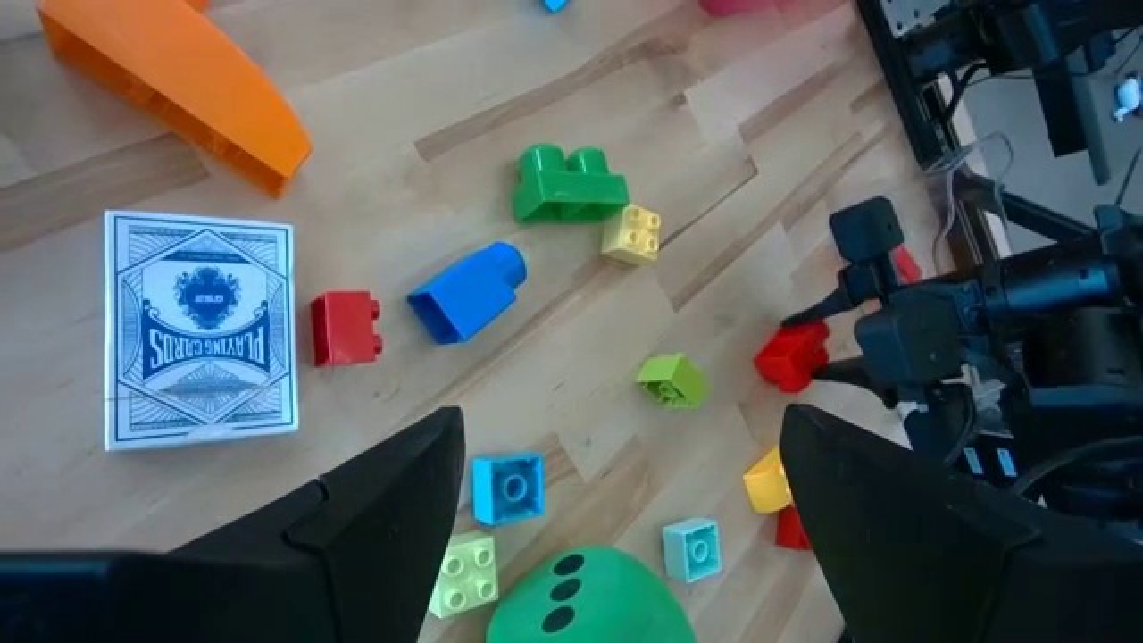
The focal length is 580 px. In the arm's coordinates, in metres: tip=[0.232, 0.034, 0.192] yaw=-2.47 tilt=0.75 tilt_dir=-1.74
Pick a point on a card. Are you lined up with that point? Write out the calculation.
Card: pixel (202, 325)
Where the gripper would land if it went straight down: (354, 411)
Error right in the picture: about -0.066 m
Error up in the picture: about 0.034 m
Picture right, in the arm's axes = (cos(yaw), sin(yaw)) = (cos(-2.47), sin(-2.47)) = (-0.783, -0.622)
Picture up, in the arm's axes = (-sin(yaw), cos(yaw)) = (0.622, -0.783)
Move = error right * picture right + error up * picture up = -0.066 * (-0.783, -0.622) + 0.034 * (0.622, -0.783) = (0.073, 0.014) m
New position = tip + move = (0.232, 0.034) + (0.073, 0.014) = (0.305, 0.048) m
Length of the move = sqrt(0.073^2 + 0.014^2) = 0.074 m
Lined up (within 0.02 m)? 0.074 >= 0.02, so no
